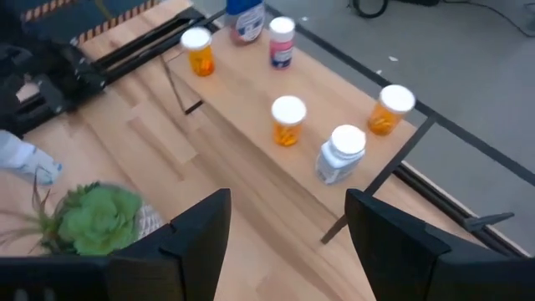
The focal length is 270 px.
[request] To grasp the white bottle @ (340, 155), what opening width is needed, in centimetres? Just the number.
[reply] 4.7
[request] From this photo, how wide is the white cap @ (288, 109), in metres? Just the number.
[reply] 0.044
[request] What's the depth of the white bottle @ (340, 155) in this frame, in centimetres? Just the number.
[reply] 31.4
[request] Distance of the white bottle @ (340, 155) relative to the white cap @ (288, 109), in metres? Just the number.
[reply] 0.092
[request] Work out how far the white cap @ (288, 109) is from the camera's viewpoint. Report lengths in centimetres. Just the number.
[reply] 35.6
